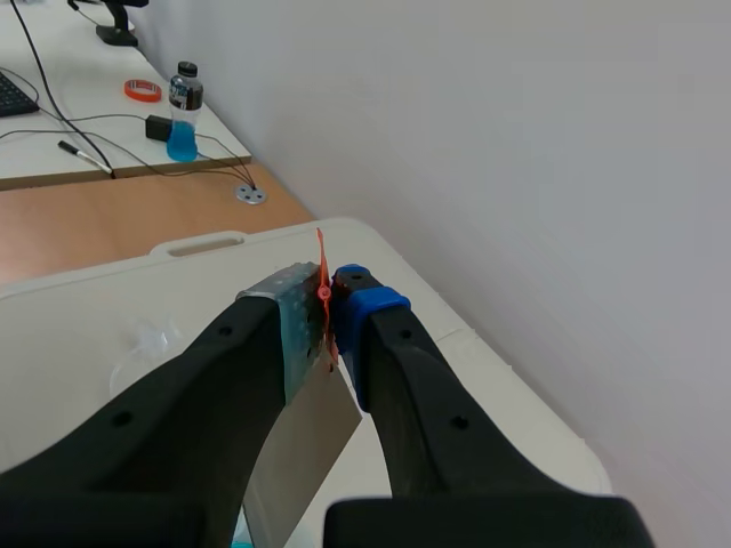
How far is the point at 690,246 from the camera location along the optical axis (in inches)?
21.60

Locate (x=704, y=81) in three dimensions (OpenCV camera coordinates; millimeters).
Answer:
(375, -215, 498)

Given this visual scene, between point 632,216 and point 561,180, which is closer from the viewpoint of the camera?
point 632,216

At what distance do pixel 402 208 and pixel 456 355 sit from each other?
0.361 metres

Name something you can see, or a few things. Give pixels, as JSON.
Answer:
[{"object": "orange handle", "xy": [322, 274]}]

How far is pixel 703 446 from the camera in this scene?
59.9cm

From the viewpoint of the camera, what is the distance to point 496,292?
0.770 metres

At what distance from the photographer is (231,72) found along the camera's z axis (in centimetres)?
116.6

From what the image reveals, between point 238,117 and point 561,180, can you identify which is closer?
point 561,180

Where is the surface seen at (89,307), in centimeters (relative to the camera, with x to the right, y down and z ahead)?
(-30.1, 3.9, 47.2)

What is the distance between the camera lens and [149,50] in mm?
1479

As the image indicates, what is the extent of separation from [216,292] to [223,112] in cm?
87.3

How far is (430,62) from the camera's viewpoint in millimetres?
739

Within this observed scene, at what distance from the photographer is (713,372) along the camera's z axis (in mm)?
567

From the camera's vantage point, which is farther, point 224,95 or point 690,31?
point 224,95

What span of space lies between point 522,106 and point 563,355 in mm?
390

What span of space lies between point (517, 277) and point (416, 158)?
0.281 metres

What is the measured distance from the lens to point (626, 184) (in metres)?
0.580
